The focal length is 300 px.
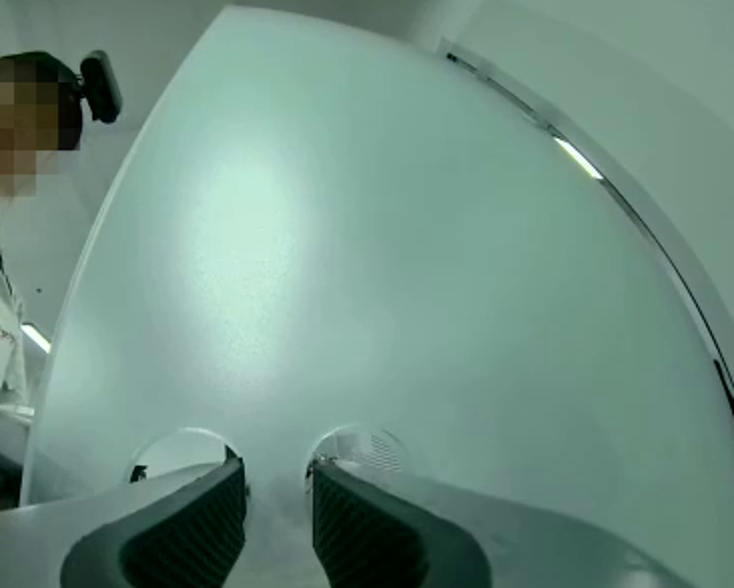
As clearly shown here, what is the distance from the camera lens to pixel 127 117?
5.404ft

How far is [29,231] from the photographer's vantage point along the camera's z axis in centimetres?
177.9

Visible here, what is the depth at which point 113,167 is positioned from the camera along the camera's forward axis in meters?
1.868

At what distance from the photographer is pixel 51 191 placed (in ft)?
5.505

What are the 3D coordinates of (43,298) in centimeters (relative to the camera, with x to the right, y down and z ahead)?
(-395.1, 1.1, 237.5)

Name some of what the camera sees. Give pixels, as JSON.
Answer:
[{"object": "door", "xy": [394, 257]}]

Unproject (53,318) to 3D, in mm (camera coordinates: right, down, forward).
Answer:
(-4131, 300, 2638)

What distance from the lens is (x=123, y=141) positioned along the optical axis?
1.759 m

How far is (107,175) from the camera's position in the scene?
1.886m

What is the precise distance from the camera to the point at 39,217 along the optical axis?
1755 mm

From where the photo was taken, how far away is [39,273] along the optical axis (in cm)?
213.3
